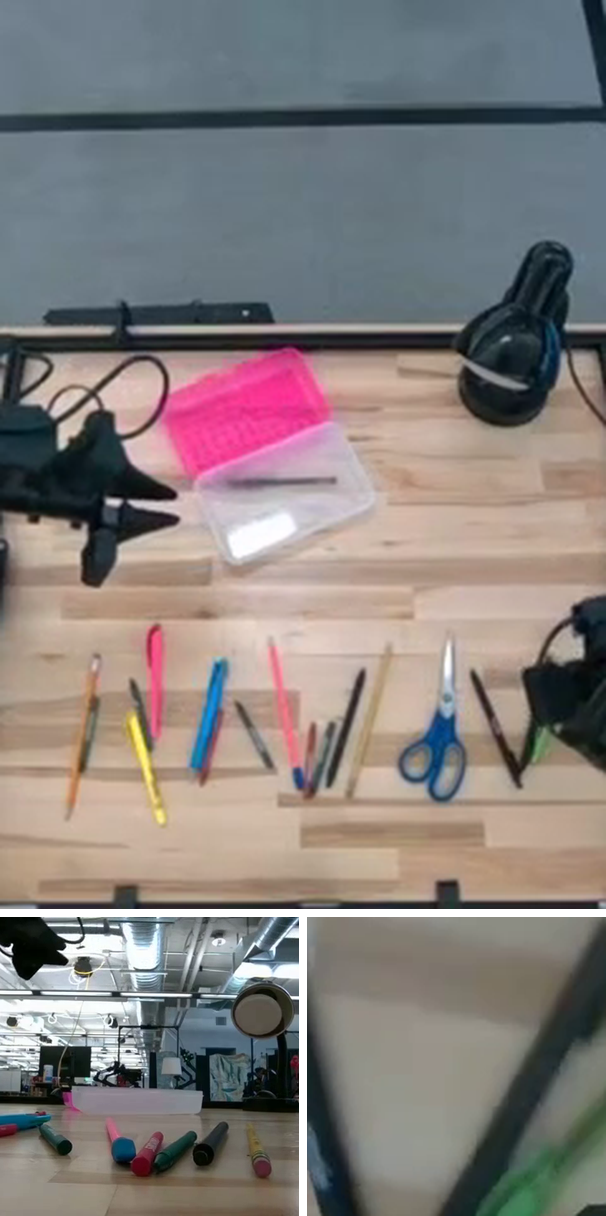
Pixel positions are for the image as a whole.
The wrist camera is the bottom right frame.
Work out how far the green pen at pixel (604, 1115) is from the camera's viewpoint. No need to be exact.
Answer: 180 millimeters
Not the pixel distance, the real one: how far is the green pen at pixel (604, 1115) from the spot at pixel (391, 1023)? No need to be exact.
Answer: 66 millimeters
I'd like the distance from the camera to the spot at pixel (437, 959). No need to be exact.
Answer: 187 millimeters
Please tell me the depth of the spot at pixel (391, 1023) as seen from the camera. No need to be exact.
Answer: 195 millimeters
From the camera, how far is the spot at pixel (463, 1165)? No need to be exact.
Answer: 199 millimeters
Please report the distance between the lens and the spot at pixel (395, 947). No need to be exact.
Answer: 190 millimeters
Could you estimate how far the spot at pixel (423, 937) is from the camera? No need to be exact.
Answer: 187 millimeters
